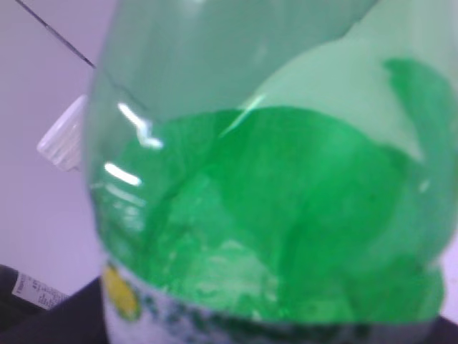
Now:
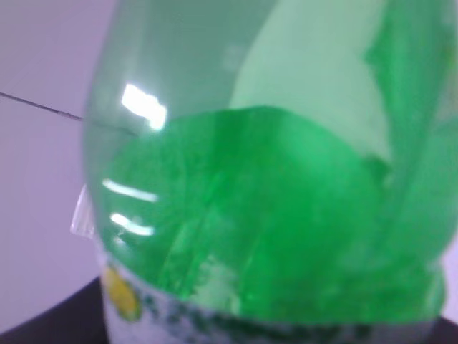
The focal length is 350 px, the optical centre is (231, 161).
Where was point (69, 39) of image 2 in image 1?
out of view
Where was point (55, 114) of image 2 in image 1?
[41, 25]
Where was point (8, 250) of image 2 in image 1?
out of view
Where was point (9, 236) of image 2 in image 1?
out of view
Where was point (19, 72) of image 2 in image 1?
out of view
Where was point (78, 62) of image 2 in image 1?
out of view
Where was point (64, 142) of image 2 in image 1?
[39, 58]
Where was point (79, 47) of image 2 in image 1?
out of view
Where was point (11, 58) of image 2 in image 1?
out of view
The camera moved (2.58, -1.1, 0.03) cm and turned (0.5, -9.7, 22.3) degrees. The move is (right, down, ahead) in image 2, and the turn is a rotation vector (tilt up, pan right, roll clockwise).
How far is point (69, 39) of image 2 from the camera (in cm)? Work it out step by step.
Match in image 1: out of view, so can't triangulate
Depth by eye ≈ 36.4 cm
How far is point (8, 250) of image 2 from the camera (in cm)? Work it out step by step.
Match in image 1: out of view, so can't triangulate
Depth by eye ≈ 40.2 cm
